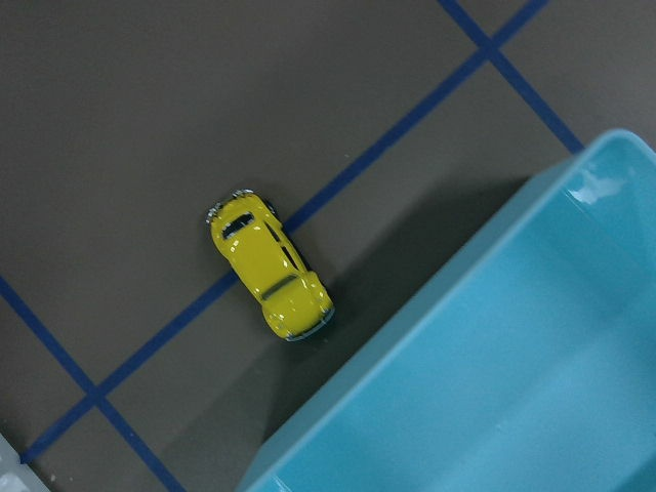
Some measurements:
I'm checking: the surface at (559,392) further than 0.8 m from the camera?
Nope
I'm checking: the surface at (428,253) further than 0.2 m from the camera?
Yep
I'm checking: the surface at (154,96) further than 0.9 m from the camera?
Nope
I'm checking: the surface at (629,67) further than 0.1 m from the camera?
Yep
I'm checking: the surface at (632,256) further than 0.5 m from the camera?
Nope
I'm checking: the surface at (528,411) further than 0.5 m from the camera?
Nope
